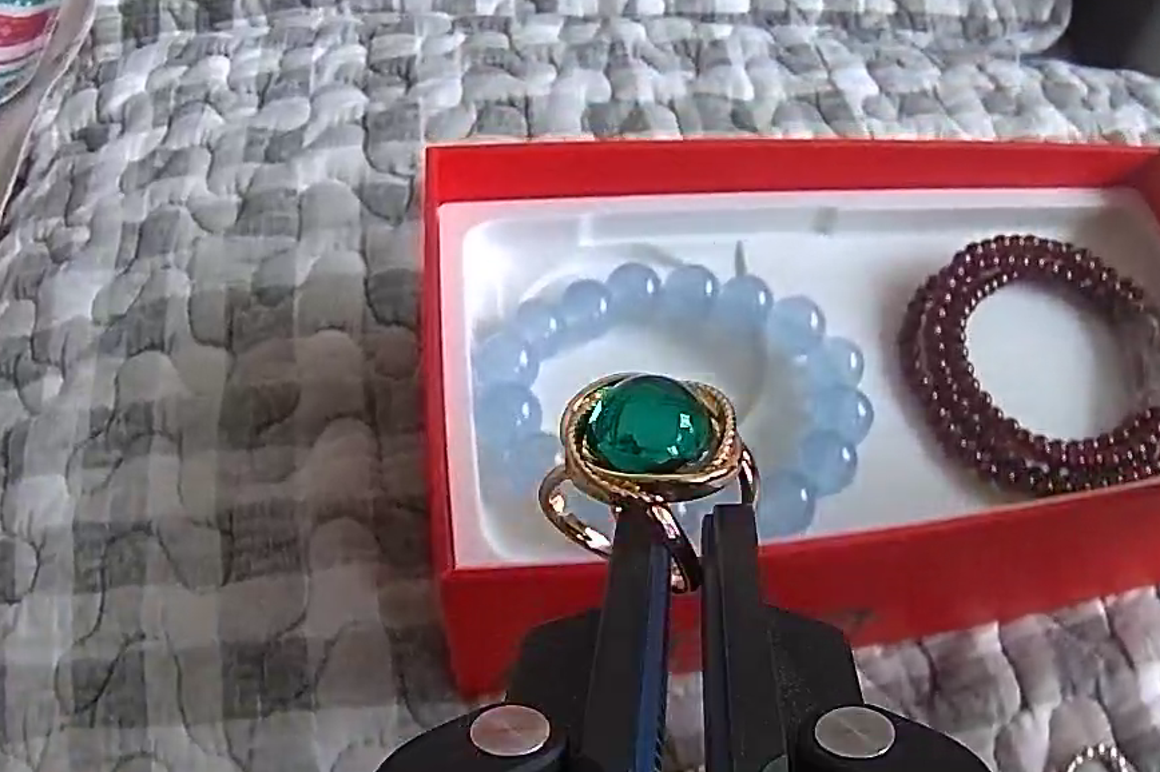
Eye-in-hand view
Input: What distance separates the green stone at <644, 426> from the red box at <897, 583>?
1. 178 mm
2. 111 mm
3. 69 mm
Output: 3. 69 mm
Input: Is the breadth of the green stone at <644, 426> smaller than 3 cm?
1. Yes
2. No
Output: 1. Yes
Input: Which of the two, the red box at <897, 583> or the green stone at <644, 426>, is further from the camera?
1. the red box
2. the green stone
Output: 1. the red box
